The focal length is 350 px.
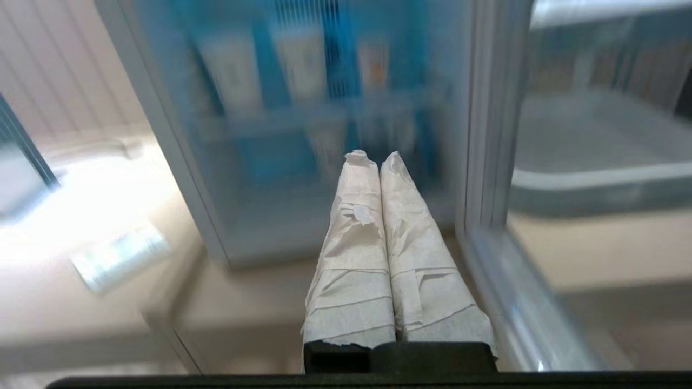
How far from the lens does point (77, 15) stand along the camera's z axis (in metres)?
0.870

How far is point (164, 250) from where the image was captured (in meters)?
0.556

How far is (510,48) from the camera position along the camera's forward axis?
296 millimetres

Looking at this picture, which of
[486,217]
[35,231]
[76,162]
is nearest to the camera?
[486,217]

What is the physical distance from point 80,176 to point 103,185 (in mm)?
116

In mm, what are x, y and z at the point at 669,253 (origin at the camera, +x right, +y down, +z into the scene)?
(398, 71, 431)

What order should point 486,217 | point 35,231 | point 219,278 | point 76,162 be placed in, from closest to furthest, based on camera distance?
point 486,217
point 219,278
point 35,231
point 76,162

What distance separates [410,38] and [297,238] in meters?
0.301

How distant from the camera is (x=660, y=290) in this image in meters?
0.410

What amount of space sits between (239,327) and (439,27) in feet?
1.411

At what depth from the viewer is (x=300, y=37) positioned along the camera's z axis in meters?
0.422

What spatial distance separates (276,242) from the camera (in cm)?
48.5

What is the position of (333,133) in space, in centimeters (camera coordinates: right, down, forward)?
(-2.1, -9.2, 52.1)

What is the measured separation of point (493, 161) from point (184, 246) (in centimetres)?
43.6

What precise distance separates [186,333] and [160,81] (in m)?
0.309

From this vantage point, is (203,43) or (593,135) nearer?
(203,43)

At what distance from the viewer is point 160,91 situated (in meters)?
0.369

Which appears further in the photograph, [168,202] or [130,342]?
[168,202]

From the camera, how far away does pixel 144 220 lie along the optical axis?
0.639 metres

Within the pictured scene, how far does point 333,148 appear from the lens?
0.539m

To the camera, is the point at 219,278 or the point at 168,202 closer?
the point at 219,278

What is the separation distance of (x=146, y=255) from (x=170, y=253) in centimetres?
3.9

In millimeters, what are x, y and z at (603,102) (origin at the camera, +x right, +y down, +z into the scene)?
(548, -200, 748)
